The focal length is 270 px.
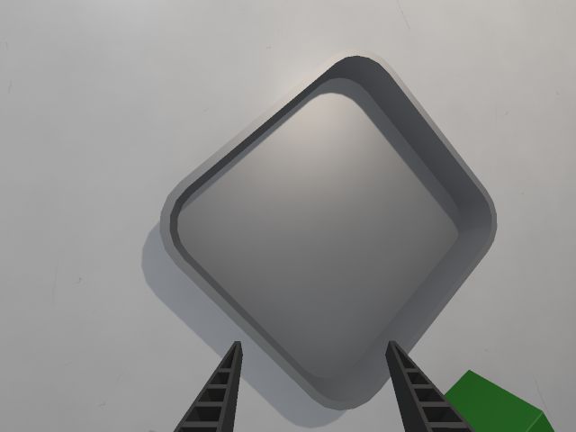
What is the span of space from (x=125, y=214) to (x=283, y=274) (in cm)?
13.9

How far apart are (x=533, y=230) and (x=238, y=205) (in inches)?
13.53

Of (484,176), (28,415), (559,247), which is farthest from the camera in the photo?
(559,247)

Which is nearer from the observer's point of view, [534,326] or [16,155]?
[16,155]

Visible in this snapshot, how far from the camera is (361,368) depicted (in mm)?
244

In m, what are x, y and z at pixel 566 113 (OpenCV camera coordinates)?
(0.353, -0.129, 0.342)

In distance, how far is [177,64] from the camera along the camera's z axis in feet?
0.760

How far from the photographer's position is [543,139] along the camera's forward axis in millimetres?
330

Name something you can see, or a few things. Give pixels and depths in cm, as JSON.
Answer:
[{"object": "tray", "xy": [333, 227], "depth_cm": 25.5}, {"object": "block", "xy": [494, 407], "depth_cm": 24.3}]

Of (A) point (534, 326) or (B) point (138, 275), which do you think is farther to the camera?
(A) point (534, 326)

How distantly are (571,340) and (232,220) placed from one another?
425 millimetres

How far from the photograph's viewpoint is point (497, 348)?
29.8cm

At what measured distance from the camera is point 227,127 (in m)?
0.239

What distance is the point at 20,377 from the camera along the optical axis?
195 millimetres

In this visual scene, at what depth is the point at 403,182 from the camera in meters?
0.276

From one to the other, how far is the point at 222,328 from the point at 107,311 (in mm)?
90

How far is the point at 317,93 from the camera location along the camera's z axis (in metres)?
0.258

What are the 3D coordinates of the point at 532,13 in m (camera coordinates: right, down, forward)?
(0.304, -0.251, 0.336)
